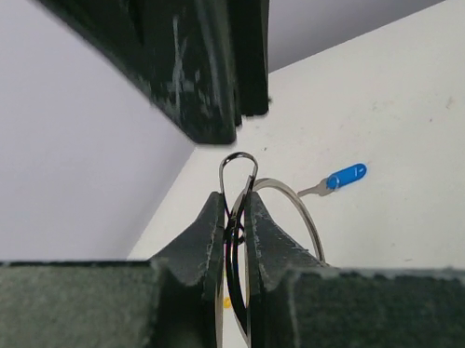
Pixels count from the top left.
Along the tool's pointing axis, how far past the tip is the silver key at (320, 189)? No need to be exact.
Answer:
16 cm
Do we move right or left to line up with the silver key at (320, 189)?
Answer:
Right
